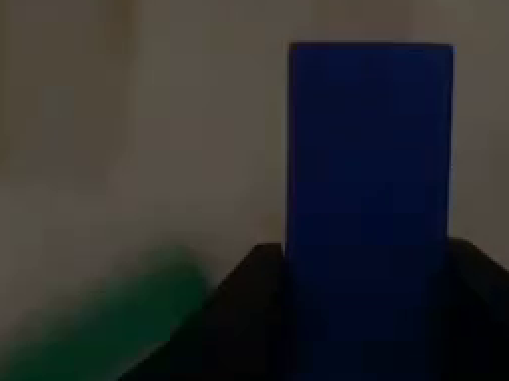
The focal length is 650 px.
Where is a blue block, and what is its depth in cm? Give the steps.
Position in the image: (370, 178)
Edges: (292, 277), (437, 282)
Size in pixels = √((437 - 292)² + (282 - 277)²) = 145 px
True size ≈ 2.0 cm
Depth = focal length × true size / size in pixels = 650 × 2.0 / 145 = 9.0 cm
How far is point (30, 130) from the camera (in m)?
0.204
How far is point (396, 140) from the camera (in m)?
0.089
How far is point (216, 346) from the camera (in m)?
0.069
